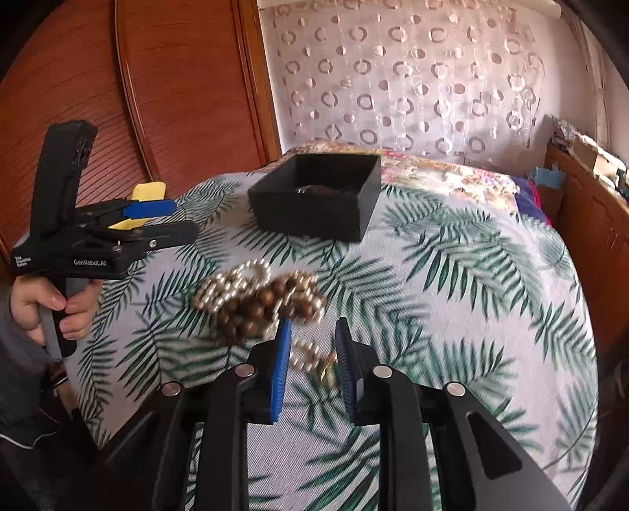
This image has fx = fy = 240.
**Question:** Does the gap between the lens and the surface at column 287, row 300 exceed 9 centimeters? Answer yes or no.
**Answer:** yes

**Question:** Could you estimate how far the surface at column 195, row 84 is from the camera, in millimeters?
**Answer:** The camera is 785 millimeters from the surface at column 195, row 84.

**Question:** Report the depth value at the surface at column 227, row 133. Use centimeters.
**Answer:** 106.8 centimeters from the camera.

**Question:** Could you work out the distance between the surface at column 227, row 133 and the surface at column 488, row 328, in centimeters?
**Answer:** They're about 131.1 centimeters apart.

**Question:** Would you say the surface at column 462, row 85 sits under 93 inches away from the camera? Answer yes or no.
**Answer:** yes

